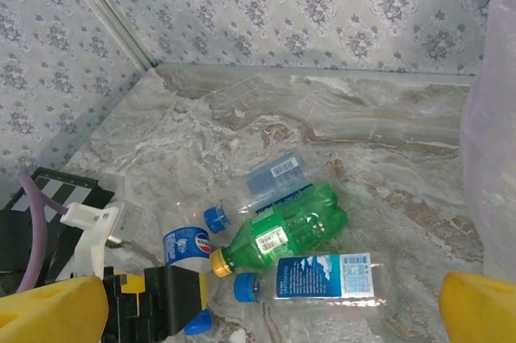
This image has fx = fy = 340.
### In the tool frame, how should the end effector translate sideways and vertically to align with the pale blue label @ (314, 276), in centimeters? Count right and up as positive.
[4, -16]

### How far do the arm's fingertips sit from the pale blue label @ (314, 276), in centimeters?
24

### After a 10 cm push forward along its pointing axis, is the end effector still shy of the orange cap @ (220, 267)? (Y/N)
Y

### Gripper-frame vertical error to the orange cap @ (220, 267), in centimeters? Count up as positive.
-19

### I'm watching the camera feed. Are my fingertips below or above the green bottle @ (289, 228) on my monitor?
below

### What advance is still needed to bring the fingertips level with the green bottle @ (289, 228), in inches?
9

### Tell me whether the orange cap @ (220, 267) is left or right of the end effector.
left

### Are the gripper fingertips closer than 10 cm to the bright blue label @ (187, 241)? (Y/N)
N

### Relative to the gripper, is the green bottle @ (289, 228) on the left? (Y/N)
N

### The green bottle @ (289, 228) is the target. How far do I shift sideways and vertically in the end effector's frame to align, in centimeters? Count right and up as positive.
[2, -14]

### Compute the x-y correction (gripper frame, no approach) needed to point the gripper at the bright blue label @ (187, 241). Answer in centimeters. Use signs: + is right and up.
[-10, -18]

